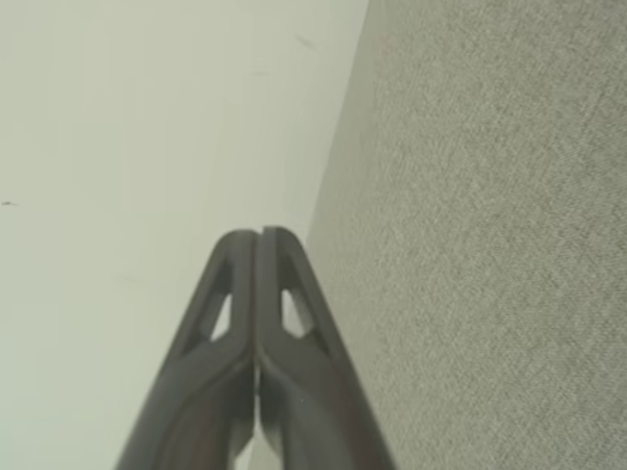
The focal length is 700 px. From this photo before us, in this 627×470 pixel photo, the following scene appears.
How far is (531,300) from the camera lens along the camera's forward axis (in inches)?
8.54

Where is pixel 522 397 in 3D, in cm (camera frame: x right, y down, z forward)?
(6.4, 5.0, 21.6)

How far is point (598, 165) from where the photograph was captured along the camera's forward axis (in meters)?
0.196

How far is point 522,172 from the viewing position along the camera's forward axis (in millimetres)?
228

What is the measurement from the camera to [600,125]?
19.6cm

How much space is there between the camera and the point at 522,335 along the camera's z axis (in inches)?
8.63

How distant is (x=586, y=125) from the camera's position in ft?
0.659

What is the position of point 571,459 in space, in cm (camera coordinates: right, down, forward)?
(7.1, 6.2, 19.3)

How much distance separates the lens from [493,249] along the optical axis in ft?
0.788

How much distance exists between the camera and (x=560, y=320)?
0.665ft

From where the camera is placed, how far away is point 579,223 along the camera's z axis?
0.200 m

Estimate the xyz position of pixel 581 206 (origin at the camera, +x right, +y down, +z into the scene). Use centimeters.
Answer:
(7.6, -0.8, 20.0)
